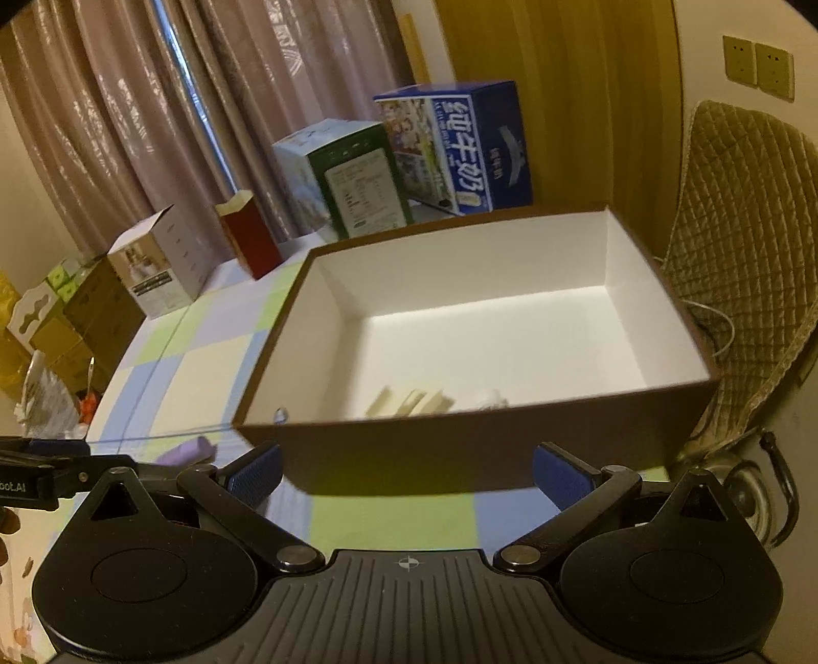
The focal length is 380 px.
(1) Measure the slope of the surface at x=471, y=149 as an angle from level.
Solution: 89 deg
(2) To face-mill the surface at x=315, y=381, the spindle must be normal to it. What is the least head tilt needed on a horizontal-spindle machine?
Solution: 2 deg
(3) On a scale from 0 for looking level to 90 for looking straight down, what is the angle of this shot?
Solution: 41 deg
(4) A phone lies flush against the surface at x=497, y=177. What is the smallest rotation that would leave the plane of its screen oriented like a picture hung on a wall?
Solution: 1 deg
